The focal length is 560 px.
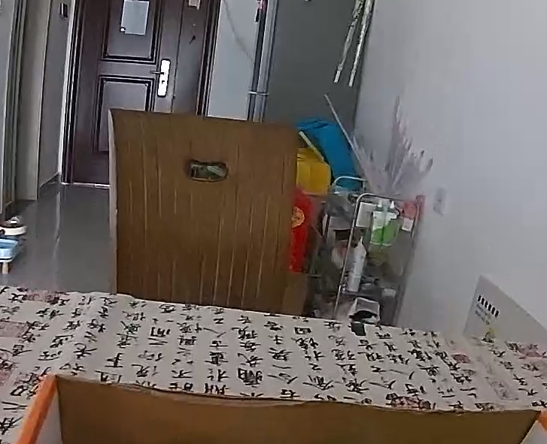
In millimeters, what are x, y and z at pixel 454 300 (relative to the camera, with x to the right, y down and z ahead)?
(579, 232, 1718)

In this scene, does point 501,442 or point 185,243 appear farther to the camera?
point 185,243

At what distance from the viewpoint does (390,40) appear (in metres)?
2.60

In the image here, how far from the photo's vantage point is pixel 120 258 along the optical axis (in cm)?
106.6

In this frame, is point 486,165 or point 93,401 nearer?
point 93,401

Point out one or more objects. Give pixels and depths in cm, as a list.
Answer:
- cardboard box (289, 418): 31.8 cm

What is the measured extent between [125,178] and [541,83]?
1089 mm

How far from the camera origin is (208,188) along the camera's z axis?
1.13 m

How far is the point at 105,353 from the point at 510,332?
1.18 m

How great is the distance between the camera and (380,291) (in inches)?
84.36

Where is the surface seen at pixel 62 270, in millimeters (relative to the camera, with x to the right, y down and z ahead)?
(-1046, 224, 2662)

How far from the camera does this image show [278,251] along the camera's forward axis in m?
1.20

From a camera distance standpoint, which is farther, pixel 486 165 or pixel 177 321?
pixel 486 165

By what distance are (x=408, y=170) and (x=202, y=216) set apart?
51.66 inches

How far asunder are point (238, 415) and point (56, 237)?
10.097 ft

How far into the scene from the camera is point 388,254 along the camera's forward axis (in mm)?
2058

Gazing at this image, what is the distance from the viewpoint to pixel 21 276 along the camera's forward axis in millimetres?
2494

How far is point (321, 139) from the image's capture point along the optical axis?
268.8cm
